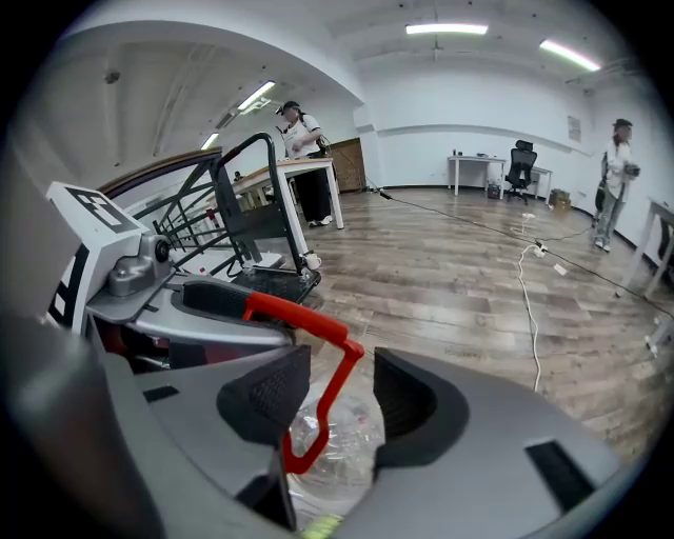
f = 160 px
Input: Could you estimate how far the surface at (416,170) is from the camera (feet)? Digits only.
Output: 10.8
Input: Estimate how far from the lens the surface at (360,410) is. (in feet) Digits only.
Output: 1.3
Input: For my depth test, please say which of the surface at (432,308) and the surface at (430,200) is the farther object.
Output: surface at (430,200)
Input: Measured from the camera, is the surface at (399,281) farther than the surface at (254,263)? (yes/no)
Output: No.
Input: Is the separation between the surface at (363,217) and the camera under 10 ft? (yes/no)
Output: Yes.
Input: For the log: distance between the surface at (416,170) and the surface at (254,263) (feet)? Digits only.
Output: 13.4
